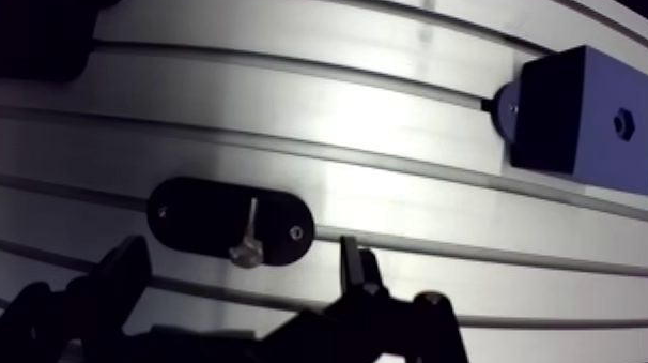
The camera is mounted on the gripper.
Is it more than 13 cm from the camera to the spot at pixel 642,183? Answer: yes
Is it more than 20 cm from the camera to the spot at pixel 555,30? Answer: yes
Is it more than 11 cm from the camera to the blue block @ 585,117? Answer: yes
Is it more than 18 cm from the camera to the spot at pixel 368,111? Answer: yes
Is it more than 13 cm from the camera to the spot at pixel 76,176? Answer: yes
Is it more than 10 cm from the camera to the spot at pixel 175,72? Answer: yes
